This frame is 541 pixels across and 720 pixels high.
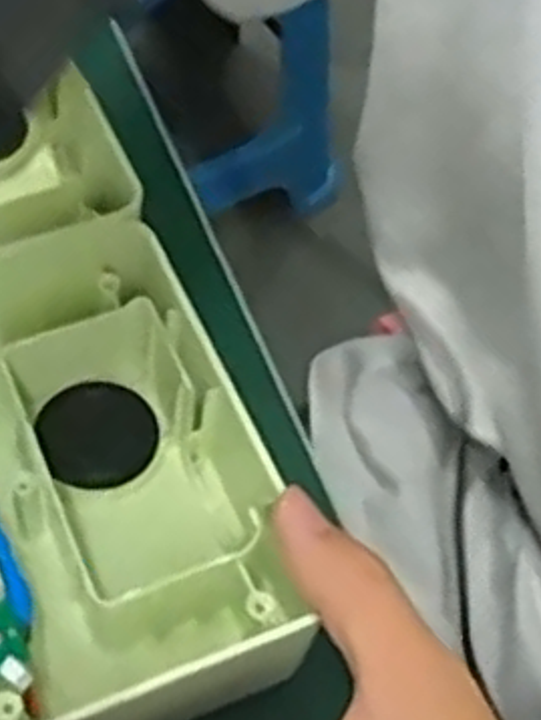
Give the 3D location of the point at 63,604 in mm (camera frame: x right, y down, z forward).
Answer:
(-62, 72, 345)

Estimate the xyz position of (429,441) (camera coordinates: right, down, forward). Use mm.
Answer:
(67, 34, 504)

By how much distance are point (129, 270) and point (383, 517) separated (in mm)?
189

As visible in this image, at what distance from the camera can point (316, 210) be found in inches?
52.98

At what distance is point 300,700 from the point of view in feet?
1.073

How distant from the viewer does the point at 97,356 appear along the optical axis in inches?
14.81

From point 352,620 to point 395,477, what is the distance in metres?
0.212

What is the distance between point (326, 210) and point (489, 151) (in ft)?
3.303

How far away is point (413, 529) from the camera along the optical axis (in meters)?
0.494

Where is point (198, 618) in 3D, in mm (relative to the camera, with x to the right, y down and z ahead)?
(-22, 74, 341)

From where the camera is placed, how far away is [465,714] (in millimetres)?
288

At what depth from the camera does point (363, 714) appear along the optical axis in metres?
0.279

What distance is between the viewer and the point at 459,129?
1.169 feet

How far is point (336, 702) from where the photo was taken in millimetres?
319

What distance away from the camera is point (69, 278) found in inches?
14.58
